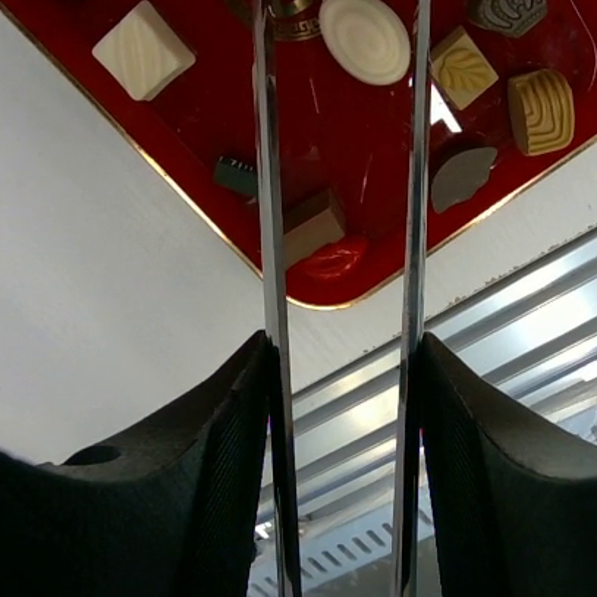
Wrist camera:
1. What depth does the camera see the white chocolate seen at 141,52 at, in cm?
20
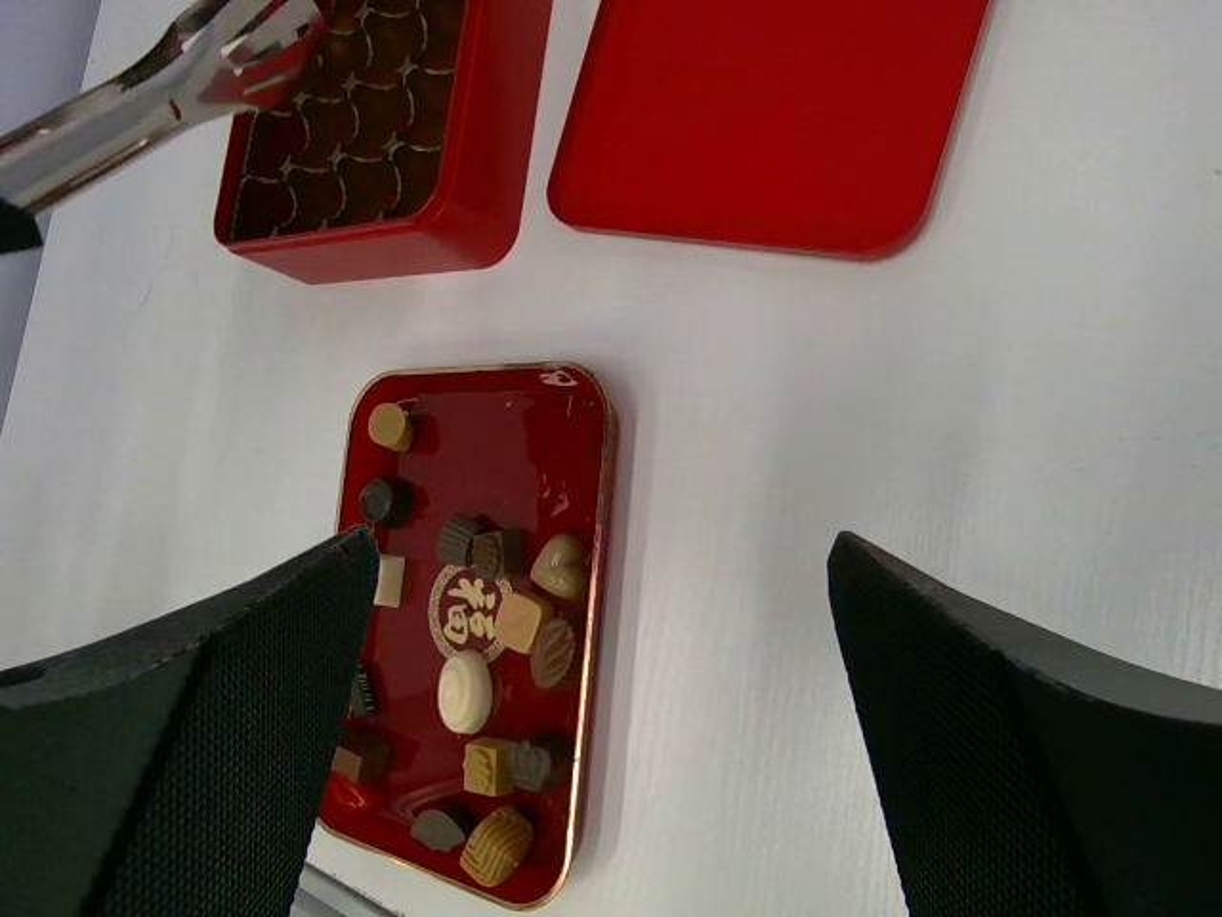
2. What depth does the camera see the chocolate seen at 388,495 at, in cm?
39
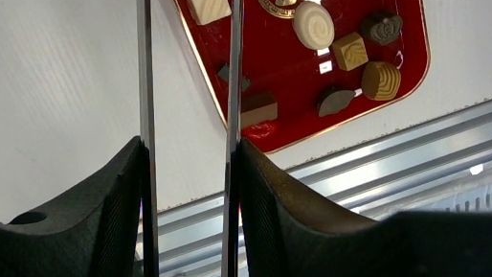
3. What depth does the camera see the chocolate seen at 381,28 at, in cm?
28
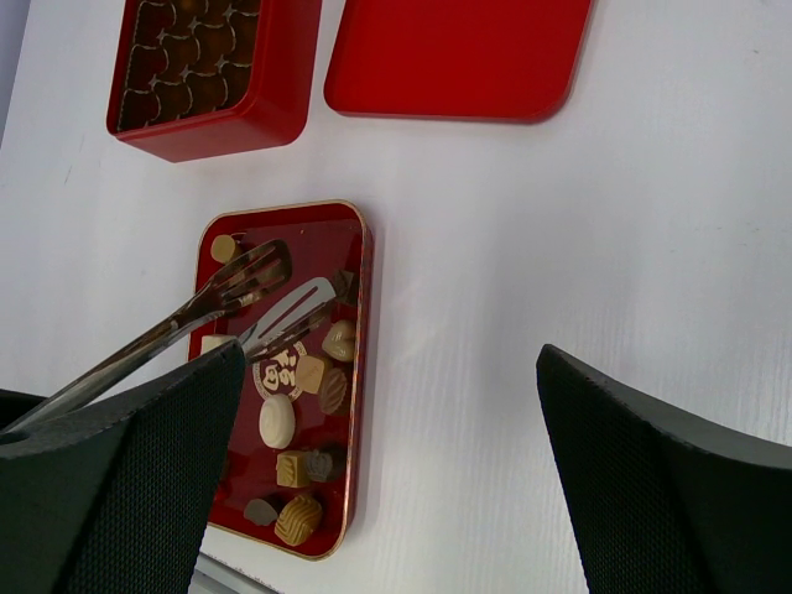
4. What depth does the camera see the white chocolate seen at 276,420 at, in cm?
34
